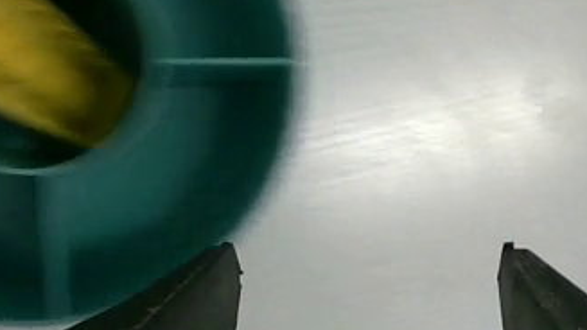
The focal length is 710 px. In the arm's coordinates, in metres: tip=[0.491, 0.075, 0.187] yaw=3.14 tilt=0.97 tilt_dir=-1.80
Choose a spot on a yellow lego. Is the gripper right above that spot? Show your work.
Yellow lego: pixel (6, 70)
Spot straight below the gripper: (259, 244)
Offset right in the image ≈ -0.082 m
Offset up in the image ≈ 0.050 m
Image right, in the arm's axes = (cos(yaw), sin(yaw)) = (cos(3.14), sin(3.14)) = (-1.000, 0.002)
Image up, in the arm's axes = (-sin(yaw), cos(yaw)) = (-0.002, -1.000)
Move = offset right * image right + offset up * image up = -0.082 * (-1.000, 0.002) + 0.050 * (-0.002, -1.000) = (0.082, -0.050) m
New position = tip + move = (0.491, 0.075) + (0.082, -0.050) = (0.573, 0.025) m
Distance to move = sqrt(0.082^2 + (-0.050)^2) = 0.096 m
Lined up (within 0.02 m)? 0.096 >= 0.02, so no
